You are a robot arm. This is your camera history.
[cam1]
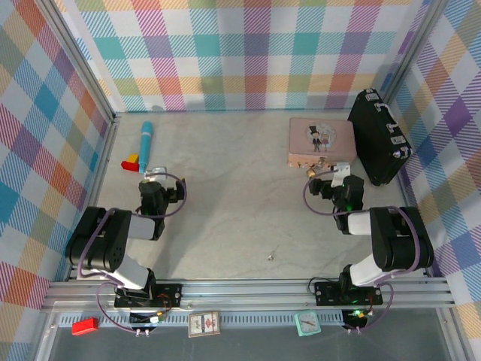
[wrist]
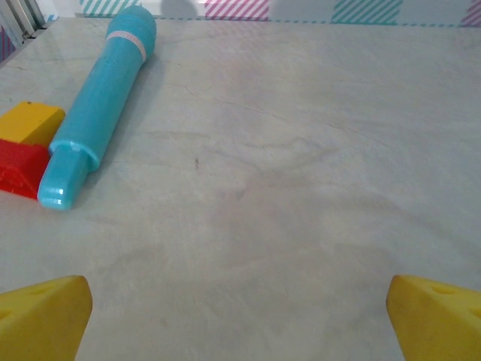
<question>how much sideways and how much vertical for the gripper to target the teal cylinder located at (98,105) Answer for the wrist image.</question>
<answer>Left: 10.0 cm, up: 2.9 cm.</answer>
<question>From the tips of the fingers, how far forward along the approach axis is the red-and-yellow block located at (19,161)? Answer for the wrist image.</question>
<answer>9.1 cm.</answer>
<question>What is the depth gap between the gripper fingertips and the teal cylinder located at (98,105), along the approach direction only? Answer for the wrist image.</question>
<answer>14.6 cm.</answer>
